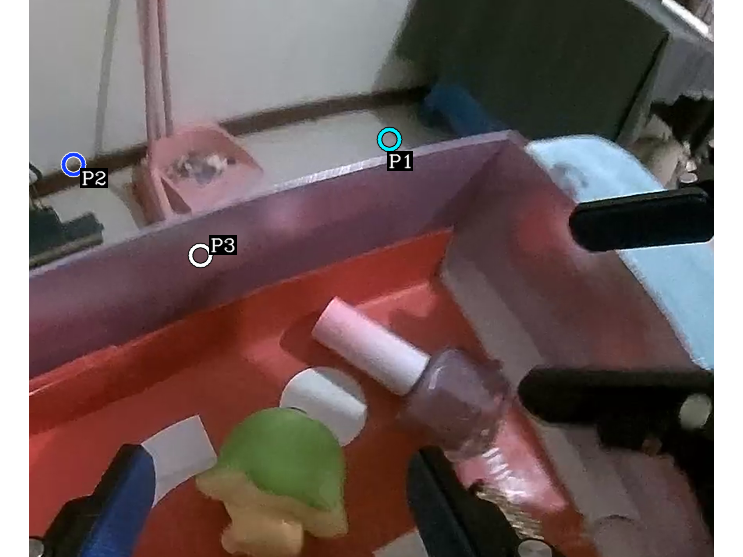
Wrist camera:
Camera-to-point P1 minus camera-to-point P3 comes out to 134.6 cm.
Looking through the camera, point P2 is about 102.1 cm away.
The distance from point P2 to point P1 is 92.9 cm.
